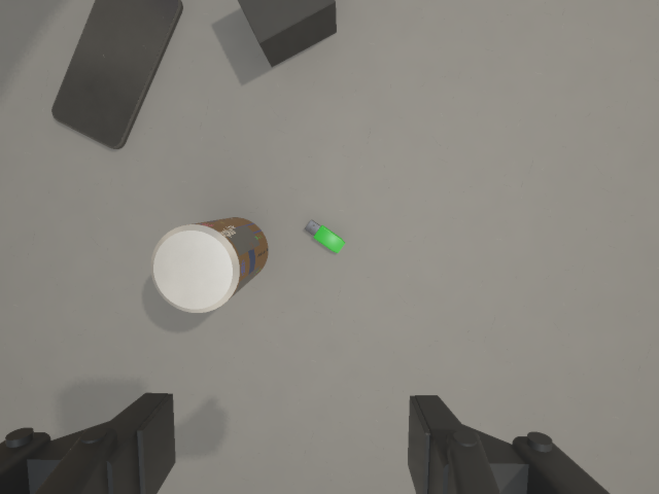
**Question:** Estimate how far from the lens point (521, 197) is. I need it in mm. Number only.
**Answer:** 391

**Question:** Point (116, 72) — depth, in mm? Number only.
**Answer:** 381

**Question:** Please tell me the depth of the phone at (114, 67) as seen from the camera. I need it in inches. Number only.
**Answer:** 15.0

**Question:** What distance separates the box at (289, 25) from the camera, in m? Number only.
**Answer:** 0.321

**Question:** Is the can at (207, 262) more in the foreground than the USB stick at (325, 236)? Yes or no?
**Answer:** Yes

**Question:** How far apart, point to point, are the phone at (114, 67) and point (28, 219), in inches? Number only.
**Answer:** 7.2

